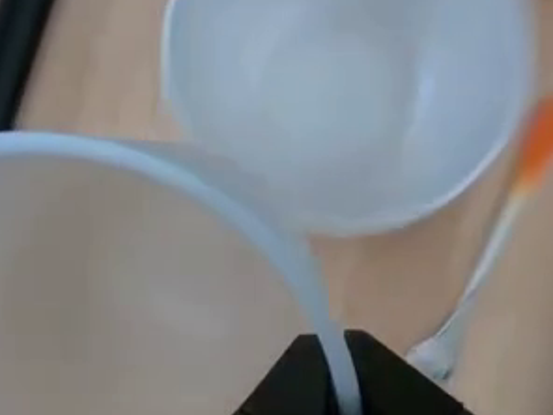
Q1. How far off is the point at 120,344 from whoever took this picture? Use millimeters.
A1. 148

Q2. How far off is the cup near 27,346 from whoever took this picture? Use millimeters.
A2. 135

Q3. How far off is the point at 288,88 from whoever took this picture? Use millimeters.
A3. 343

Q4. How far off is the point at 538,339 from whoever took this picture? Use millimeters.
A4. 316

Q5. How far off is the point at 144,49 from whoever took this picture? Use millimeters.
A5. 347

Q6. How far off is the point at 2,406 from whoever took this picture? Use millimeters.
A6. 128

